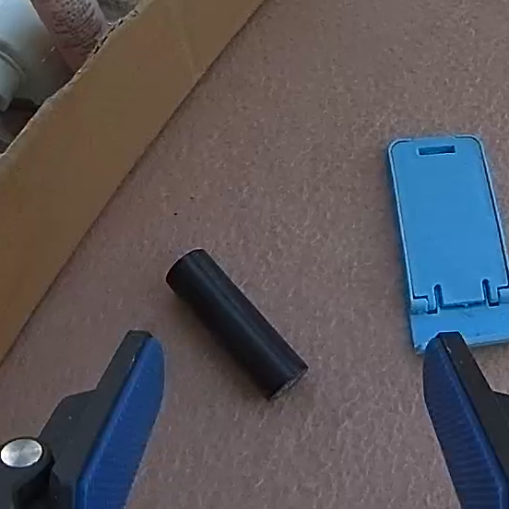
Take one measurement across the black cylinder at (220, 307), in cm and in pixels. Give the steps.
Physical size ~ 5.3 cm
Edge pixels: (178, 259), (291, 387)
Size in the image = sqrt((291 - 178)**2 + (387 - 259)**2) = 171 px
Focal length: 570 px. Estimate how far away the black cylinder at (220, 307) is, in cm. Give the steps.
Depth = focal length * physical size / size in the image = 570 * 5.3 / 171 = 17.7 cm
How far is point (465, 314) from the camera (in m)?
0.178
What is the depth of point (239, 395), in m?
0.172
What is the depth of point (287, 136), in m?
0.213
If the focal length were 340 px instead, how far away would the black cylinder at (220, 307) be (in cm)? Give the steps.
Depth = focal length * physical size / size in the image = 340 * 5.3 / 171 = 10.5 cm
